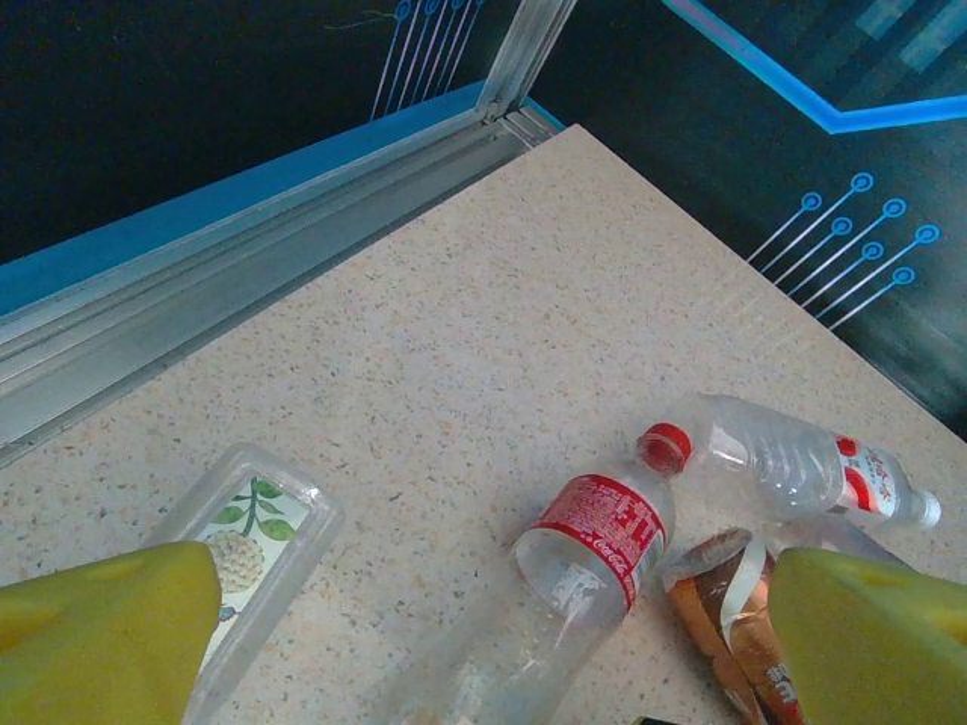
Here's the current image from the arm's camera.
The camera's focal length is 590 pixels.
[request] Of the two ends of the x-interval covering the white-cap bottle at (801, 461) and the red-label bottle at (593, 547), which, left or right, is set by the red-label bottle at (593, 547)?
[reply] Left.
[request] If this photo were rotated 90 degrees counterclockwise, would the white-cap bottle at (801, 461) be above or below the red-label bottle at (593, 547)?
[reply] Above.
